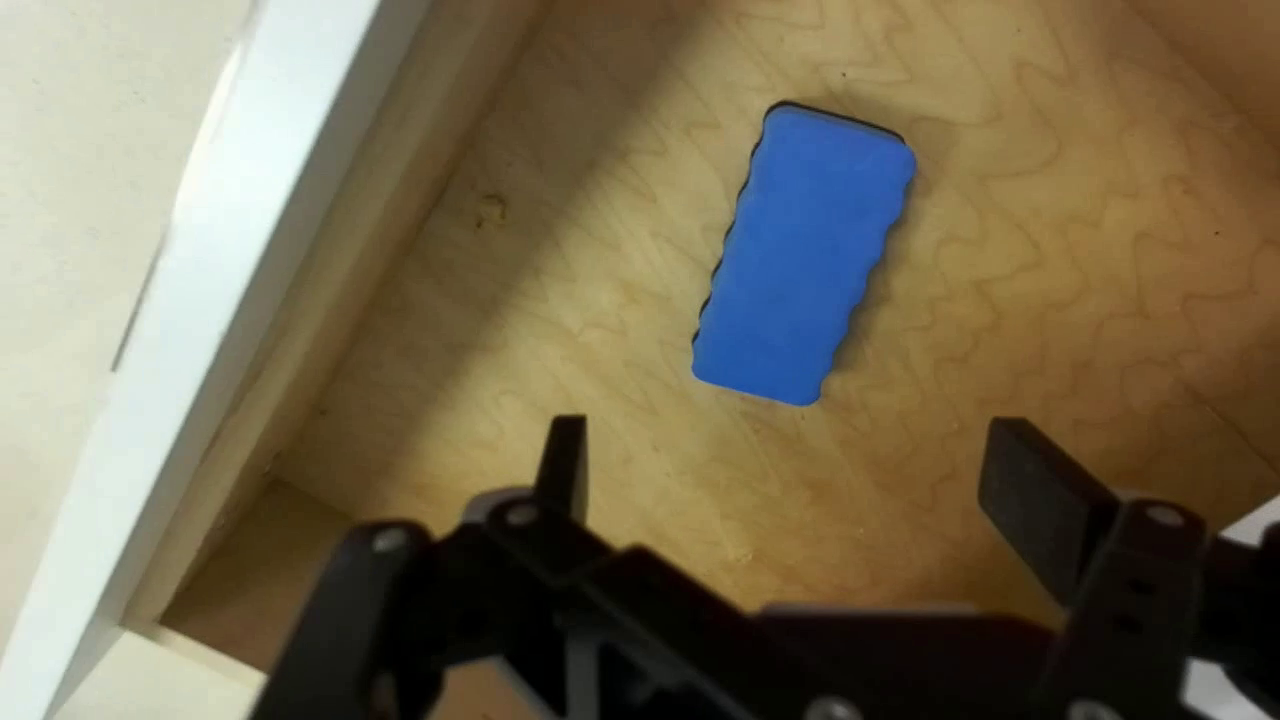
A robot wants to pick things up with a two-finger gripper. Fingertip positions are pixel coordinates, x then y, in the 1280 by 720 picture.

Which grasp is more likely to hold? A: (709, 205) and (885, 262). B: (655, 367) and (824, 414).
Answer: A

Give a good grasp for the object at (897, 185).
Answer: [[694, 234], [883, 282]]

